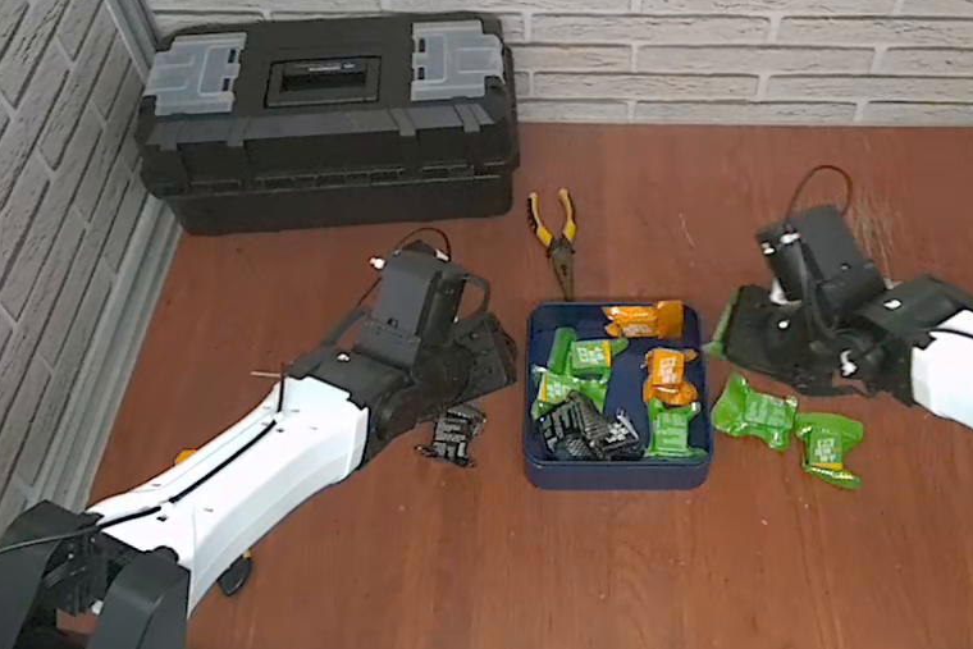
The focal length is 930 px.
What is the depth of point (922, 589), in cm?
86.4
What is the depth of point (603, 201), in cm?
115.5
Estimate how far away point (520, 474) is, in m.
0.92
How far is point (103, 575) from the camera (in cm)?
46.4
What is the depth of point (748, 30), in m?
1.16
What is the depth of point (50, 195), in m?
0.96
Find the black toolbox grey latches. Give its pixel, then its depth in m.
(245, 123), 0.988 m
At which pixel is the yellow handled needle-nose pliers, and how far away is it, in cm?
(561, 248), 110.3 cm
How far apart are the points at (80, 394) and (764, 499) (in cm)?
75.5
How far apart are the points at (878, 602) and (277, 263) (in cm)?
73.9
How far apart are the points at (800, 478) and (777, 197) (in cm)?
37.0
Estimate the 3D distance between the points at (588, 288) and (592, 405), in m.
0.15
